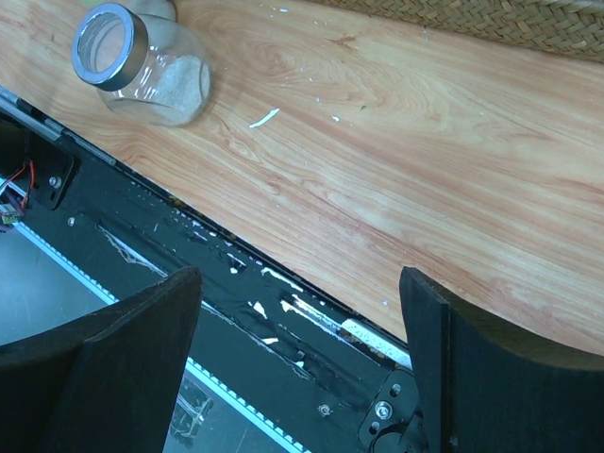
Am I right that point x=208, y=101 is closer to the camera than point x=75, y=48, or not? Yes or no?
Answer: No.
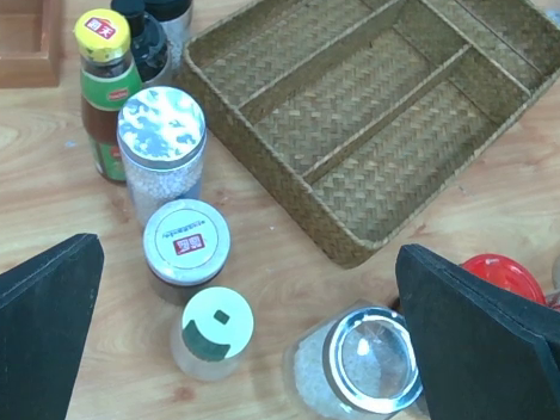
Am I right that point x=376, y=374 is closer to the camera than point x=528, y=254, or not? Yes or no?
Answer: Yes.
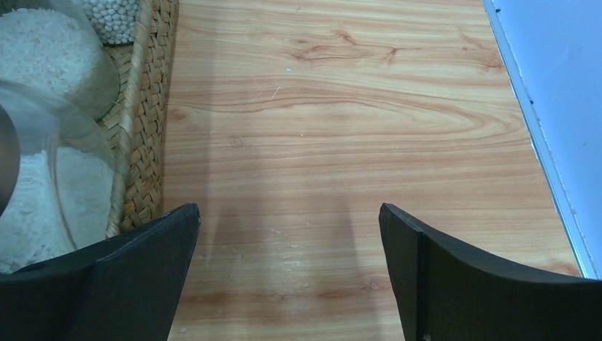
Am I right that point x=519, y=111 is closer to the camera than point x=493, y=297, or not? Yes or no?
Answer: No.
